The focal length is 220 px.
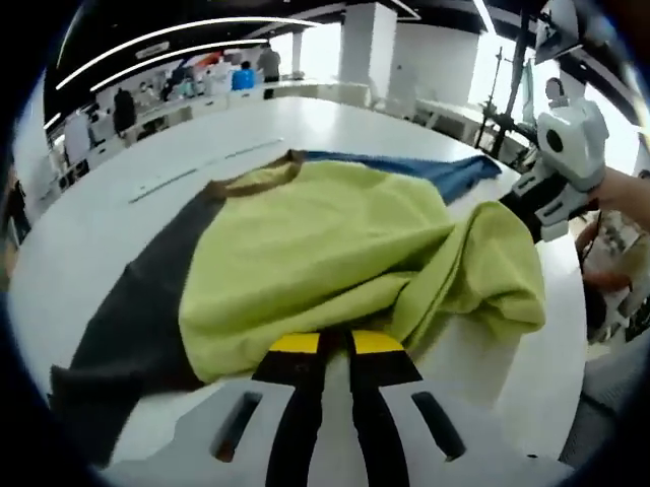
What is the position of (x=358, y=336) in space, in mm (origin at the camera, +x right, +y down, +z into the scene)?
(12, 50, 103)

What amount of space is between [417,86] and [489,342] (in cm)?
263.4

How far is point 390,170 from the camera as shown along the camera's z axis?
28.0 cm

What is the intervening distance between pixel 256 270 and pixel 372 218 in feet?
0.351

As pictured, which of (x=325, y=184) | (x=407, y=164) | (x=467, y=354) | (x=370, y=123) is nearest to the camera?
(x=467, y=354)

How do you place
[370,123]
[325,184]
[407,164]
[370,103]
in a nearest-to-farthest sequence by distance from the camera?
[325,184] → [407,164] → [370,123] → [370,103]

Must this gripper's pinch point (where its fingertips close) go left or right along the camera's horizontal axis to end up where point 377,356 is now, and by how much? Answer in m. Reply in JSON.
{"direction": "right", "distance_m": 0.021}

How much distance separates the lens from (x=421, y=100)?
68.04 inches

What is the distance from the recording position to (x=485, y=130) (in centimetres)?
125.2

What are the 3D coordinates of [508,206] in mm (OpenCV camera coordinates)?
(181, -34, 167)

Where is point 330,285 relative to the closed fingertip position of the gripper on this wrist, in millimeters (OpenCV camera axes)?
(1, -23, 1)

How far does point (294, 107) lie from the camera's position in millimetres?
638

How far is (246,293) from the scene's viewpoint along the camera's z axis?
115 mm

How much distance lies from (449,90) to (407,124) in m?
4.202

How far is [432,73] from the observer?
3099 mm

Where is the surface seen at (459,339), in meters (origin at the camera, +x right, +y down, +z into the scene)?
(0.084, 0.067, 0.115)

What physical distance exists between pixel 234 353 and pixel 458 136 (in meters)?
2.757

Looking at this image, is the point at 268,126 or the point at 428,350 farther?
the point at 268,126

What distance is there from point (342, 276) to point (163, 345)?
0.422 ft

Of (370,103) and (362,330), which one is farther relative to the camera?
(370,103)

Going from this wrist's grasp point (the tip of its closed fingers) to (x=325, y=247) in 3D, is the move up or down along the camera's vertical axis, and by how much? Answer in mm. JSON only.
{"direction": "up", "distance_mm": 45}

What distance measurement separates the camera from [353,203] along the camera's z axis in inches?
8.27

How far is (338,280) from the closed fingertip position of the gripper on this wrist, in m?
0.027

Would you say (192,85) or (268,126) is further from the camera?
(192,85)

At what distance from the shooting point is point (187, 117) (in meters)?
1.529

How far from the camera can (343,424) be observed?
0.080m

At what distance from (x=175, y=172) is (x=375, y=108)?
11.089 feet
